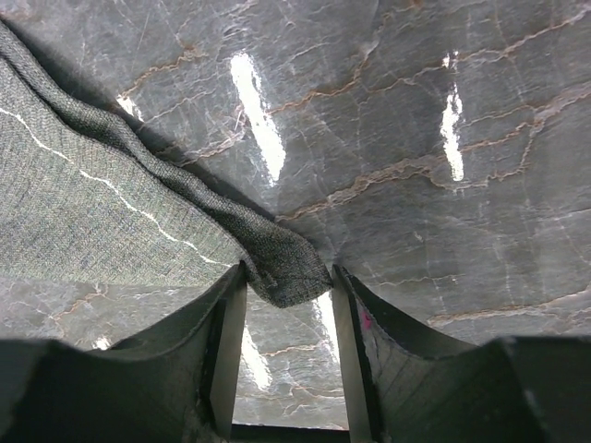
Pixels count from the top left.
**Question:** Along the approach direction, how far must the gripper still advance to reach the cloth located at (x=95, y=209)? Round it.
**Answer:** around 1 in

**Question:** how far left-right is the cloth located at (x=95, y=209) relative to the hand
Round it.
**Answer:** left: 3 in

